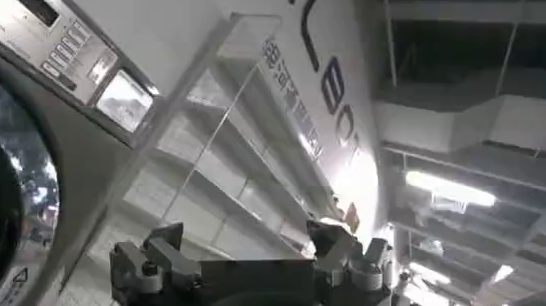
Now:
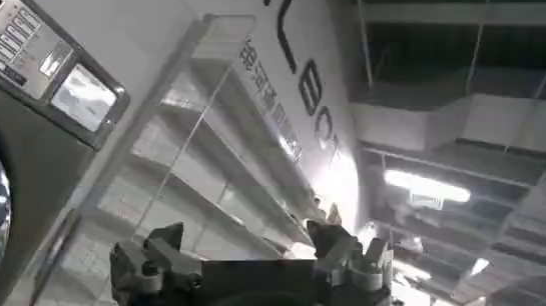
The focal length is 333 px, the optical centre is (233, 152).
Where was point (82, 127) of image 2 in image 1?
[122, 129]
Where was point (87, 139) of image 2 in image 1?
[126, 140]
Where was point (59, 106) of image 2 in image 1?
[103, 110]
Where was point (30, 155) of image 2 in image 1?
[77, 154]
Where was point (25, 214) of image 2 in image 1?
[71, 208]
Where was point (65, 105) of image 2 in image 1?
[108, 109]
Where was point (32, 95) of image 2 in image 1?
[81, 100]
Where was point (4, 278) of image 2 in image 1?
[51, 266]
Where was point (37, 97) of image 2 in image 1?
[85, 102]
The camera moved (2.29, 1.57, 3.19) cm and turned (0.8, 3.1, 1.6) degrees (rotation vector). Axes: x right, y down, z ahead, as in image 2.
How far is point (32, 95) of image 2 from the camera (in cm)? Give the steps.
Match in image 1: (81, 100)
Lens distortion: small
Without the rotation = (81, 100) rotated by (-0.8, -3.1, -1.6) degrees = (58, 108)
Parallax in x = 58 - 32 = 26 px
Pixels from centre = 58 - 233 = -175 px
Depth = (focal length * move right - pixels from centre * move ahead) / parallax = (333 * 2.29 - (-175) * 3.19) / 26 = (762.57 - (-558.25)) / 26 = 1320.82 / 26 = 50.8 cm
